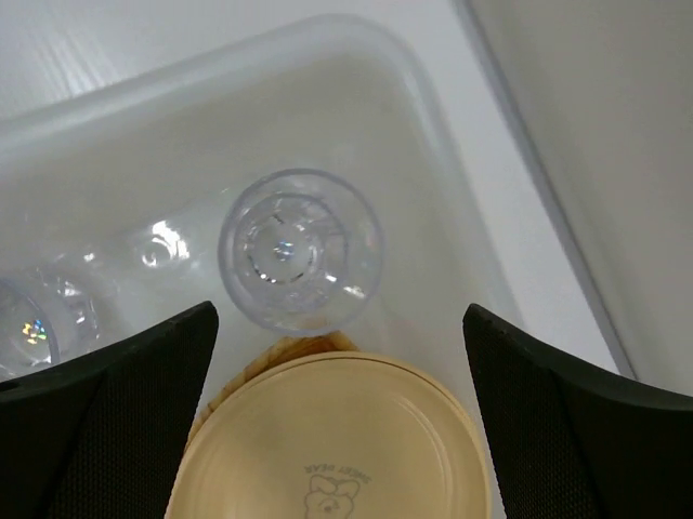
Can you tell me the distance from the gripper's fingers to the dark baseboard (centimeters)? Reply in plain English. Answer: I can't tell, because I don't see any dark baseboard.
Find the left/right offset of the small bear located at (328,500) relative to the tips of the gripper. Give it in centimeters. Reply in plain English. Answer: It's 1.2 cm to the left.
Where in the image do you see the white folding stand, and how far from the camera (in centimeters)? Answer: I can't spot any white folding stand.
